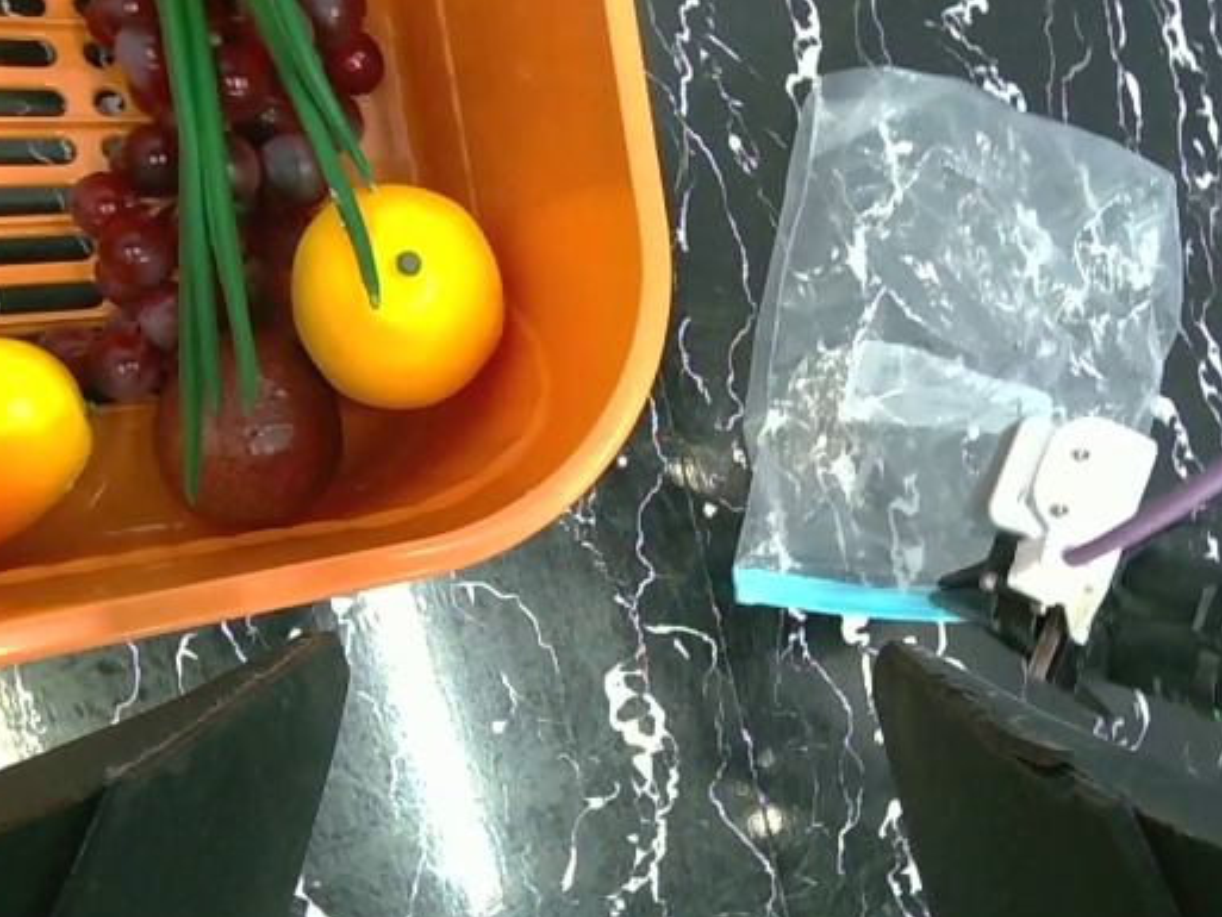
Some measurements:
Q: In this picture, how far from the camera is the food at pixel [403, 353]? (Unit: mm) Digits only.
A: 262
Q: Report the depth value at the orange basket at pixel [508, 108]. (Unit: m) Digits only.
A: 0.280
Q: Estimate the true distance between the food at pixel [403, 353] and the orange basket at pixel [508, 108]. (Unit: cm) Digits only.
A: 8.5
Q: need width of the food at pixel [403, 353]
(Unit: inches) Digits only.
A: 2.3
